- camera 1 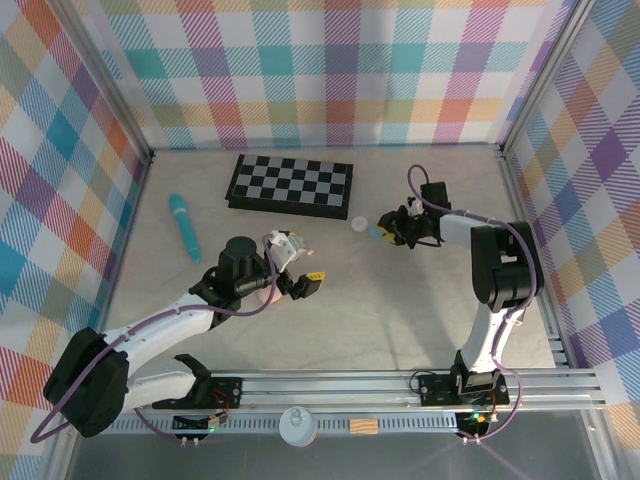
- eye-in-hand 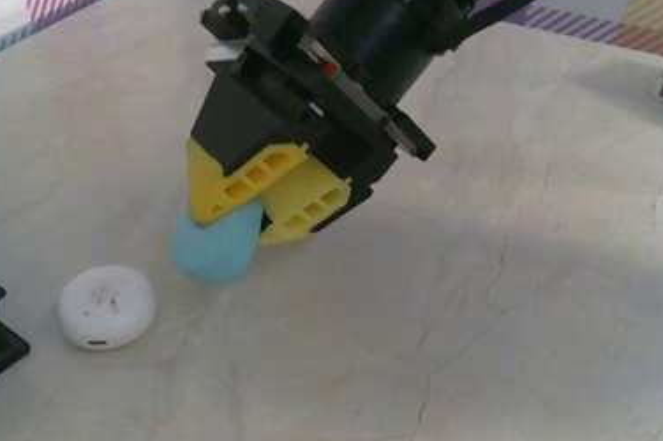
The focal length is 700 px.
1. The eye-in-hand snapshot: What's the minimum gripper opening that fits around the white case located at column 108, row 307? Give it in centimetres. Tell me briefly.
Approximately 4.6 cm.
